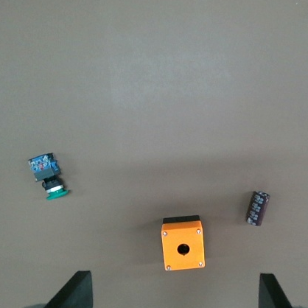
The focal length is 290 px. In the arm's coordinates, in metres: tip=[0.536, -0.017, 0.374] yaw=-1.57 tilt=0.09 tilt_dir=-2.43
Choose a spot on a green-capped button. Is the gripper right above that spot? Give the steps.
Green-capped button: pixel (48, 175)
Spot straight below the gripper: (177, 171)
Gap right in the image: about -0.222 m
Gap up in the image: about 0.002 m
Image right, in the arm's axes = (cos(yaw), sin(yaw)) = (cos(-1.57), sin(-1.57)) = (0.001, -1.000)
Image up, in the arm's axes = (-sin(yaw), cos(yaw)) = (1.000, 0.001)
Move = gap right * image right + gap up * image up = -0.222 * (0.001, -1.000) + 0.002 * (1.000, 0.001) = (0.002, 0.222) m
Target = tip + move = (0.536, -0.017) + (0.002, 0.222) = (0.538, 0.205) m
Length of the move = sqrt(0.002^2 + 0.222^2) = 0.222 m
Lined up (within 0.02 m)? 0.222 >= 0.02, so no
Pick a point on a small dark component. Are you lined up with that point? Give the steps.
Small dark component: pixel (257, 208)
Spot straight below the gripper: (177, 171)
Gap right in the image: about 0.149 m
Gap up in the image: about -0.070 m
Image right, in the arm's axes = (cos(yaw), sin(yaw)) = (cos(-1.57), sin(-1.57)) = (0.001, -1.000)
Image up, in the arm's axes = (-sin(yaw), cos(yaw)) = (1.000, 0.001)
Move = gap right * image right + gap up * image up = 0.149 * (0.001, -1.000) + (-0.070) * (1.000, 0.001) = (-0.070, -0.149) m
Target = tip + move = (0.536, -0.017) + (-0.070, -0.149) = (0.466, -0.166) m
Length of the move = sqrt((-0.070)^2 + (-0.149)^2) = 0.165 m
Lined up (within 0.02 m)? 0.165 >= 0.02, so no
